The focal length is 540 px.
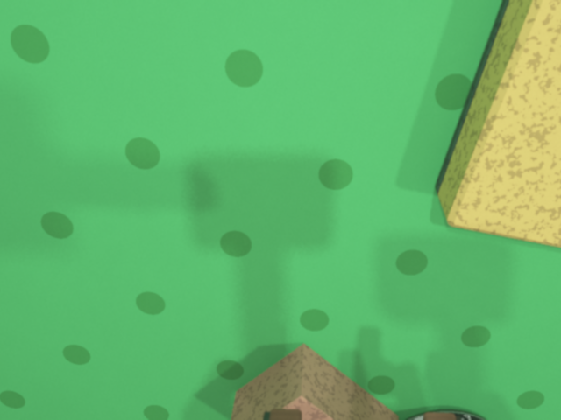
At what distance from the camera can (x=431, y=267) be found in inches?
9.16

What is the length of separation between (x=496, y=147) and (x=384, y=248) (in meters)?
0.073

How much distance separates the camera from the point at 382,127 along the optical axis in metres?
0.202

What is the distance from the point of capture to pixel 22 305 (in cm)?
26.1

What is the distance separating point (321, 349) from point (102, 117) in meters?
0.144

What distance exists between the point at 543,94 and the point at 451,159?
1.65 inches

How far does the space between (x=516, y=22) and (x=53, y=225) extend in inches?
7.64

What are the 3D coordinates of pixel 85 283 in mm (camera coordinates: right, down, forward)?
(-88, 34, 251)

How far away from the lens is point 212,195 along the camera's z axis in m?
0.223

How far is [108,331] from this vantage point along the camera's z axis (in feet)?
0.870

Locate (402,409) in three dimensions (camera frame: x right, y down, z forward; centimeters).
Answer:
(6.3, 10.4, 27.9)

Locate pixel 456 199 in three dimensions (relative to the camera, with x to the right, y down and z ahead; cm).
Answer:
(6.1, -0.3, 18.5)

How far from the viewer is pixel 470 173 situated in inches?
7.04

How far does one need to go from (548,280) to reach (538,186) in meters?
0.072

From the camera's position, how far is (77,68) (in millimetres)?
201

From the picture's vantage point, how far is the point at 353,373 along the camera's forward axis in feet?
0.879

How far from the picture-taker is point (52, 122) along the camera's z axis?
8.35 inches
